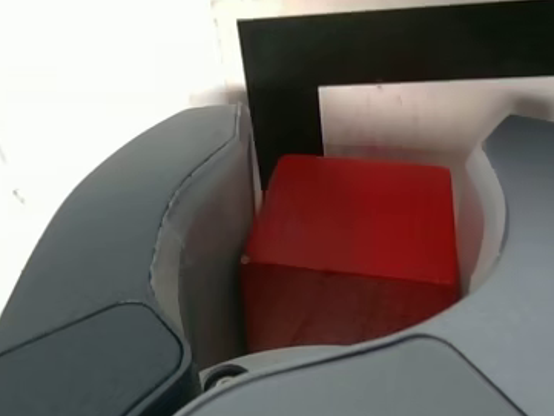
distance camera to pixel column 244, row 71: 0.15 m
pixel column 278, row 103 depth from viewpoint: 0.15 m
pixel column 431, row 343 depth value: 0.06 m
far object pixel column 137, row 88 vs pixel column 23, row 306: Pixel column 137, row 88
